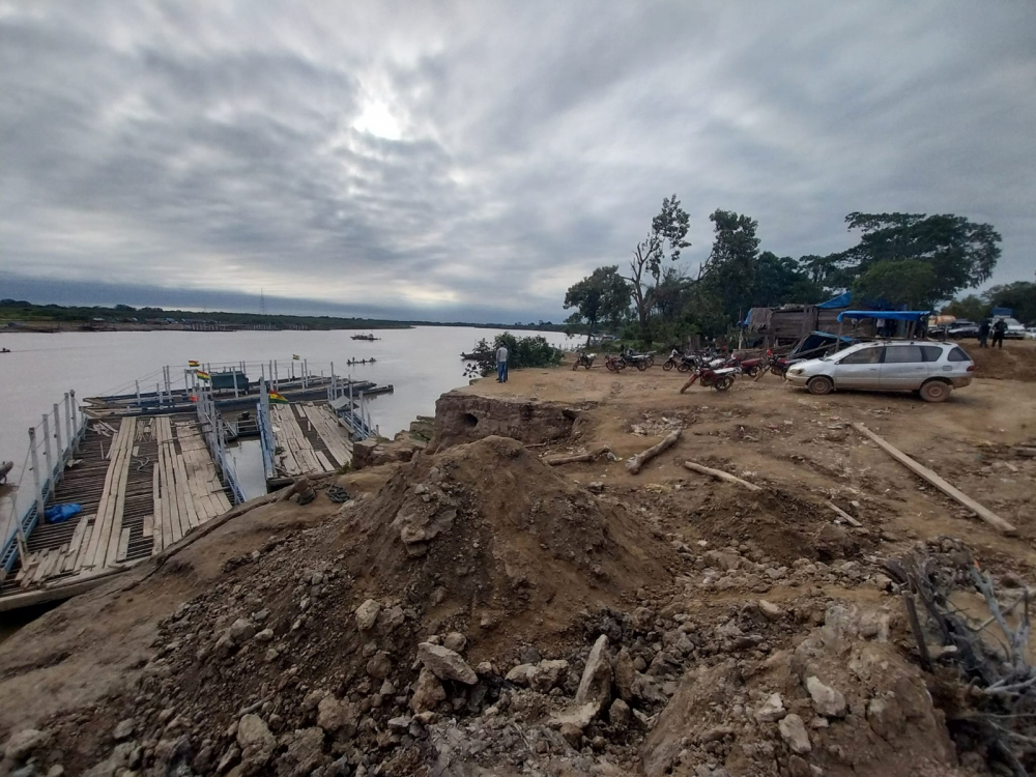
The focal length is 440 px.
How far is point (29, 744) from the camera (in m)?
3.28
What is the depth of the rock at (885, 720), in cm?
197.3
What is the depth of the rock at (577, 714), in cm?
254.7
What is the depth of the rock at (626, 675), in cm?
284.4
